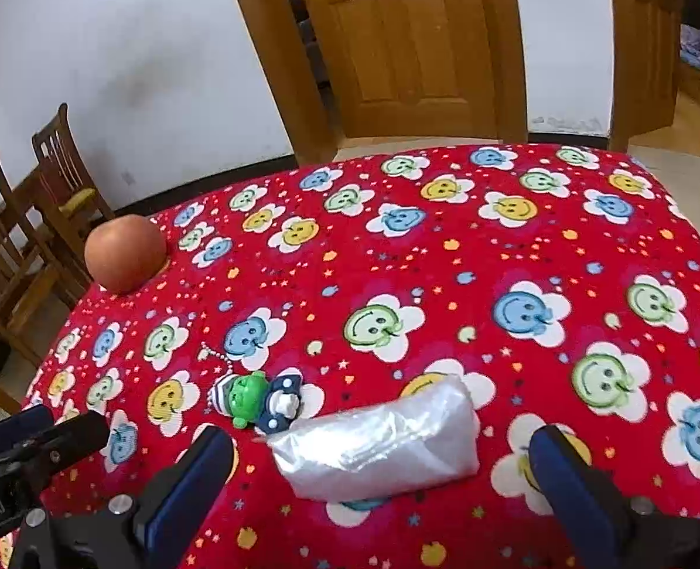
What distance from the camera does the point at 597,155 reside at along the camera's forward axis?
0.240 m

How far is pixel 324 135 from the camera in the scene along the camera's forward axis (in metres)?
1.622

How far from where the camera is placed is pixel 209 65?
4.122ft

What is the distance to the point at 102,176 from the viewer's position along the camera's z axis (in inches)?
71.66

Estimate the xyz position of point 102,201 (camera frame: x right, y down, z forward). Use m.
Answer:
(-1.224, -0.442, 1.439)

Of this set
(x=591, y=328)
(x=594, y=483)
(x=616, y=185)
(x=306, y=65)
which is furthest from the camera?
(x=306, y=65)

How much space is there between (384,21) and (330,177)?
56.53 inches

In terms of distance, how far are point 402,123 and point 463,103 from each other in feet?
1.052

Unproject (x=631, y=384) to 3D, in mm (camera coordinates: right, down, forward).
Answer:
(117, 38, 112)

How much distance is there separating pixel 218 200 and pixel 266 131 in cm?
131.3

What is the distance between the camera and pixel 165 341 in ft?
0.698

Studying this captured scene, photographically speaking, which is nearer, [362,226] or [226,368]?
[226,368]

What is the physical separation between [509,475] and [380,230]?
16.3 cm

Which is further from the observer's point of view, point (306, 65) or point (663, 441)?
point (306, 65)

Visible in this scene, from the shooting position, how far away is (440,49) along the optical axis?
124.6 centimetres

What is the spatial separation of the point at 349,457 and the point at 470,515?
49mm

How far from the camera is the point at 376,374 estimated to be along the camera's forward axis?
0.504 ft

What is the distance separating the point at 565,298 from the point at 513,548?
0.387 feet

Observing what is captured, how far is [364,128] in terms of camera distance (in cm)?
169.9

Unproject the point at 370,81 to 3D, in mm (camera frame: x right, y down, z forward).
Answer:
(77, -963, 1502)

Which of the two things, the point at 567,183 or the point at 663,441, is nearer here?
the point at 663,441

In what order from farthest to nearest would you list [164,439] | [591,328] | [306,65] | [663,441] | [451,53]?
[306,65] > [451,53] > [164,439] > [591,328] > [663,441]

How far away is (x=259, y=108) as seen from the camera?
1.394 meters
